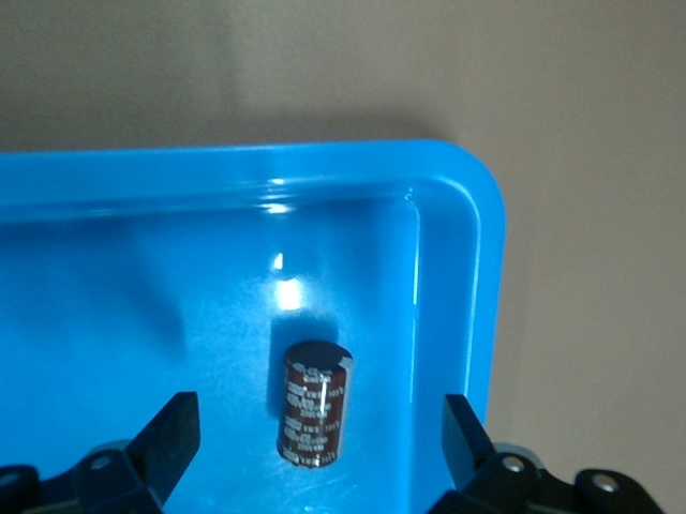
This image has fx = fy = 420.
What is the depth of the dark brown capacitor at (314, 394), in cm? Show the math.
Physical size ≈ 5.3 cm
Opposite edges: (308, 467), (320, 340)
Size in the image = √((320 - 308)² + (467 - 340)²) = 128 px
Depth = focal length × physical size / size in the image = 420 × 5.3 / 128 = 17.4 cm
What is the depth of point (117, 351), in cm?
16.5
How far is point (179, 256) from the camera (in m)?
0.16
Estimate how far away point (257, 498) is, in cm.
20.7
